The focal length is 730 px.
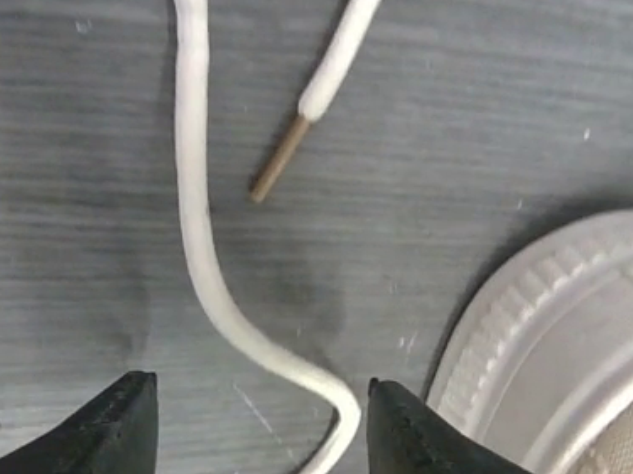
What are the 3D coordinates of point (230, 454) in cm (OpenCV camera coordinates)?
(-2.1, 5.4, 17.4)

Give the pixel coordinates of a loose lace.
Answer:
(194, 218)

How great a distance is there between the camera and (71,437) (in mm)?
104

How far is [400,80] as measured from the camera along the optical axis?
0.477 ft

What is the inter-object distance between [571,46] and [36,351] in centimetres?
12.6

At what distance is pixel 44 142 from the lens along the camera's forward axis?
12.3 cm

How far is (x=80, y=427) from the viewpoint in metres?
0.109

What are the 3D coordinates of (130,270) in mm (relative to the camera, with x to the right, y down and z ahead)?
(-36, 7, 141)

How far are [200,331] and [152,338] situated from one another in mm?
10

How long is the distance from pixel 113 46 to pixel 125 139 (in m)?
0.016

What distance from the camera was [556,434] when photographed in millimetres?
154

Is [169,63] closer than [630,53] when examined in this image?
Yes

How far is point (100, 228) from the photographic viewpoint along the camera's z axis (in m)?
0.134

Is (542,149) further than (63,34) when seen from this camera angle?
Yes

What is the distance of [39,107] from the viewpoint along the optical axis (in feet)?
0.394

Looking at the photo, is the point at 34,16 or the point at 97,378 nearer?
the point at 34,16

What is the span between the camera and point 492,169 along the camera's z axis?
165 mm

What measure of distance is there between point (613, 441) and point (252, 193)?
0.087 meters
